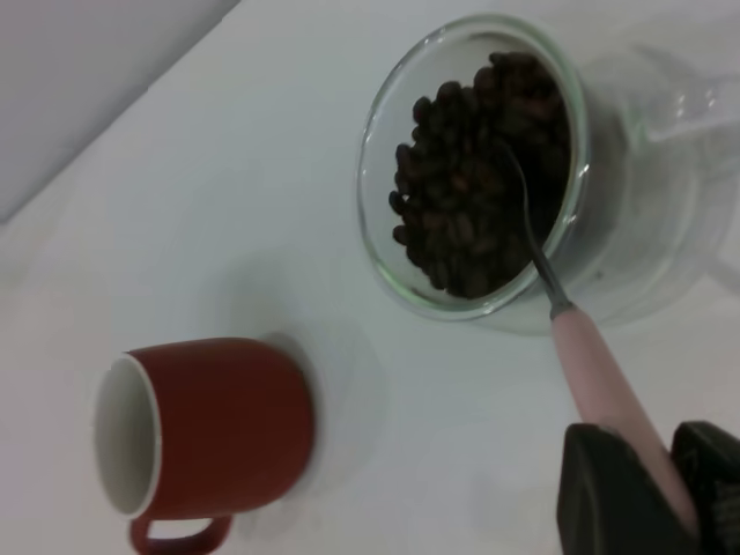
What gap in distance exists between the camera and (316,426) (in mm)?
368

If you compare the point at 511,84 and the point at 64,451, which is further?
the point at 64,451

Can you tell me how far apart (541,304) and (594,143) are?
0.097 meters

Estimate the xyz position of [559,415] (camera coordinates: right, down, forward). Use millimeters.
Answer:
(72, 49, 263)

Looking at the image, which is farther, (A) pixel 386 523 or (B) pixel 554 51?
(A) pixel 386 523

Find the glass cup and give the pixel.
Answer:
[648, 248]

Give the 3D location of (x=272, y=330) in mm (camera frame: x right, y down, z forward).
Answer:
(-52, 26, 402)

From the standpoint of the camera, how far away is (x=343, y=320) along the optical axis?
0.355 meters

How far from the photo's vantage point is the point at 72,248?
0.633 metres

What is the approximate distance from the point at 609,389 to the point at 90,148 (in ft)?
1.863

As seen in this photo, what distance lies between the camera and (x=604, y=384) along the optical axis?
0.138 m

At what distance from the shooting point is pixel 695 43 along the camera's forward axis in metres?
0.232

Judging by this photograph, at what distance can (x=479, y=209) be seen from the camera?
0.208m

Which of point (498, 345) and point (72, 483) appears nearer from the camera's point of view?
point (498, 345)

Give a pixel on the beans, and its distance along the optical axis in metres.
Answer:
(461, 197), 0.210 metres

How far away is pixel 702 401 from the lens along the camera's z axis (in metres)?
0.225

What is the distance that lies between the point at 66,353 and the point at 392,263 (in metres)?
0.496

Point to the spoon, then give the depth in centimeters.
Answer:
(596,370), 14.2 centimeters

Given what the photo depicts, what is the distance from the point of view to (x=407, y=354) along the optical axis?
1.055 feet

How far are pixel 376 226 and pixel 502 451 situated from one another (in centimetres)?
11.3
